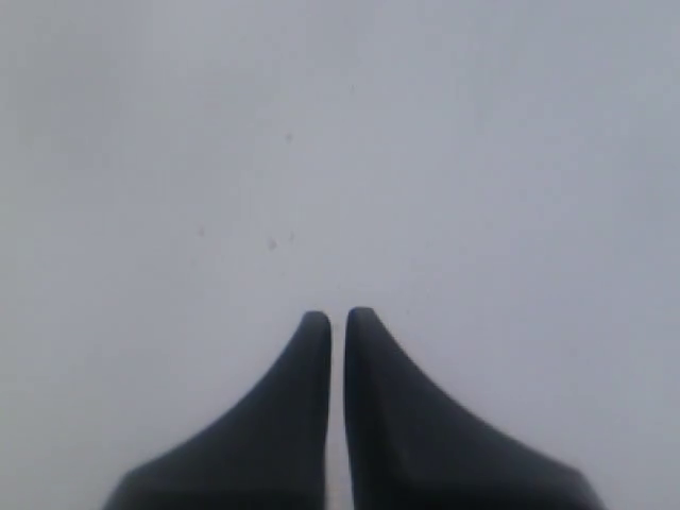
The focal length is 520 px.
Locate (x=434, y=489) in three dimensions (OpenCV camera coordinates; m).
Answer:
(0.009, 0.025, 0.052)

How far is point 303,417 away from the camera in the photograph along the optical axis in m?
0.07

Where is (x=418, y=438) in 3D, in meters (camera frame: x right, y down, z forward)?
(0.010, 0.026, 0.065)

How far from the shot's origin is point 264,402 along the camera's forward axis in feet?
0.25

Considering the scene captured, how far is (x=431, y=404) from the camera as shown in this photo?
7.7cm

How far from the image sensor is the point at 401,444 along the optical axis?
0.06 m

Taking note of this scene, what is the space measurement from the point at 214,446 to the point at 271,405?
0.042 feet

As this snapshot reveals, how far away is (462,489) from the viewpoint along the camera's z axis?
0.170 feet

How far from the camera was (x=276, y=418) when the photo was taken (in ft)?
0.23

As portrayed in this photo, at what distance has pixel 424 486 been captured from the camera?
0.172 feet

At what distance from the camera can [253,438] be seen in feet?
0.21

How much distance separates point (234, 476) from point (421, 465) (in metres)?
0.02

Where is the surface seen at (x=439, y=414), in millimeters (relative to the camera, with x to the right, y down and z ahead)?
(14, 26, 73)

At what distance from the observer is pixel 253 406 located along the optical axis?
0.08m
